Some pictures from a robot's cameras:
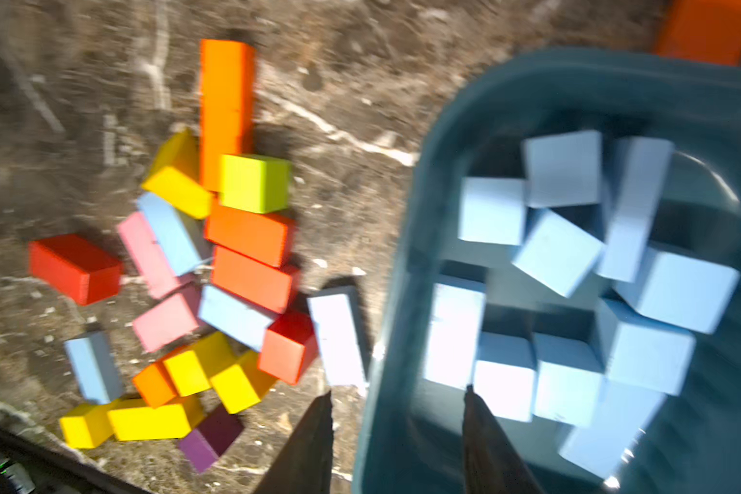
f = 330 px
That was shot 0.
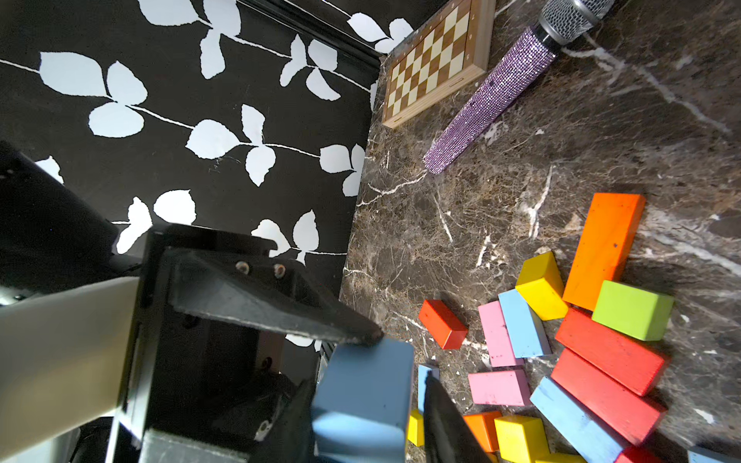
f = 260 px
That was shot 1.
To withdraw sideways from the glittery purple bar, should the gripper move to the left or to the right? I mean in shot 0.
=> right
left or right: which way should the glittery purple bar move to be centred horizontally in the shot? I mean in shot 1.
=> left
